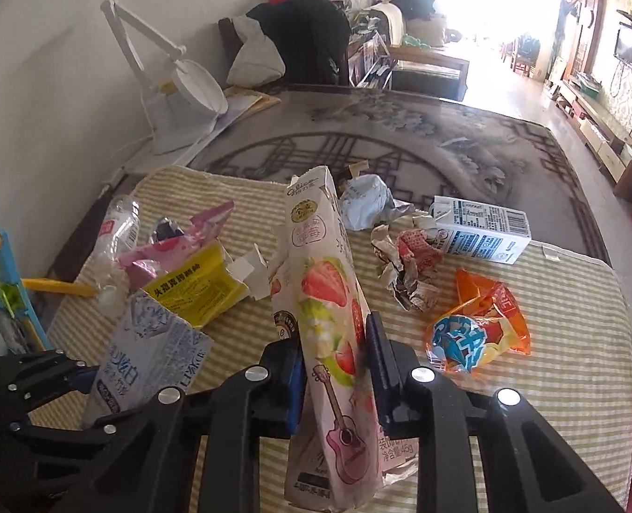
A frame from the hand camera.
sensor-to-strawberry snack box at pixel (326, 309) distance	0.100 m
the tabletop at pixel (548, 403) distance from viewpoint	0.174 m
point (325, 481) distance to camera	0.074 m
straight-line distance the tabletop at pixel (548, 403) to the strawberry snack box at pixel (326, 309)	0.251 m
